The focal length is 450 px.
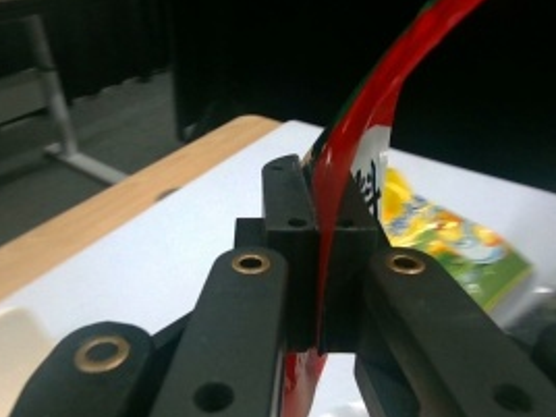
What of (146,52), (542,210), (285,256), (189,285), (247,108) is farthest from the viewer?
(146,52)

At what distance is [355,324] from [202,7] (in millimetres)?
1431

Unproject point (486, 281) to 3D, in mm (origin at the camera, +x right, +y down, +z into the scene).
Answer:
(173, 60, 373)

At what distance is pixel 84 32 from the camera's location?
217.8cm

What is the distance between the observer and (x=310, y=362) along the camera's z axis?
0.311 ft

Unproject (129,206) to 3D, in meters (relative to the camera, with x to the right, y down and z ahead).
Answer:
(-0.172, -0.002, 0.520)

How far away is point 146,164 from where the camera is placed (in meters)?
1.83

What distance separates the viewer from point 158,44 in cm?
258.4

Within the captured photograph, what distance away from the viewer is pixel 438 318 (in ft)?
0.21

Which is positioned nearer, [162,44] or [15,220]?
[15,220]

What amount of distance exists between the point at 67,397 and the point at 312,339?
5.1 centimetres

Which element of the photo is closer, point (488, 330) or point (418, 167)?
point (488, 330)

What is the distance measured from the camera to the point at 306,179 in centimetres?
10.9

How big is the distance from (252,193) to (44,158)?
167.7cm

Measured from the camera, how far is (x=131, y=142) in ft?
6.58

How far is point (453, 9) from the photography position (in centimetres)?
7.2

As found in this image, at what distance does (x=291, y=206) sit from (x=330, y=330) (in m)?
0.03

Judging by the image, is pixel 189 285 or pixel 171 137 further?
pixel 171 137

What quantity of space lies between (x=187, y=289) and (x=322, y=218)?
1.054ft

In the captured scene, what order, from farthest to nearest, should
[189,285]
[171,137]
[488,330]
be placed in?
[171,137]
[189,285]
[488,330]

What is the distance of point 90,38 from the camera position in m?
2.22

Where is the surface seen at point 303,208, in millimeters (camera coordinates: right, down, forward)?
(5, 0, 93)
